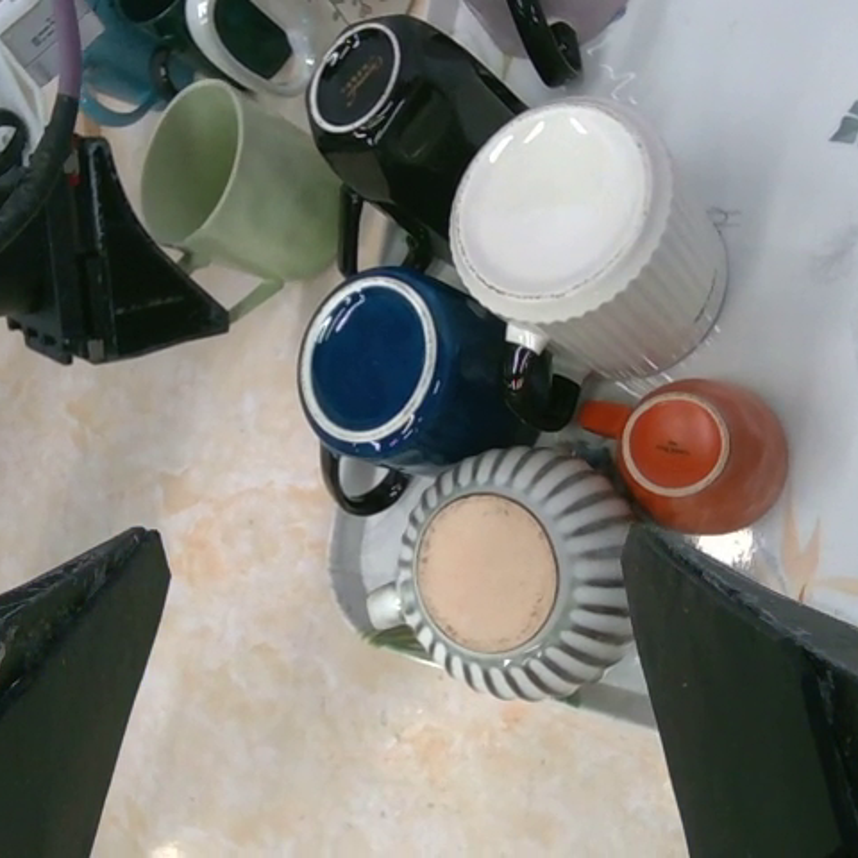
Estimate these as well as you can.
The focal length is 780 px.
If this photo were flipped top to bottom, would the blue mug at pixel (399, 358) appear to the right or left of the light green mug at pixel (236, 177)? Right.
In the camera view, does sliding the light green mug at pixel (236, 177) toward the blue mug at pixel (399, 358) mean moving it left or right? Right.
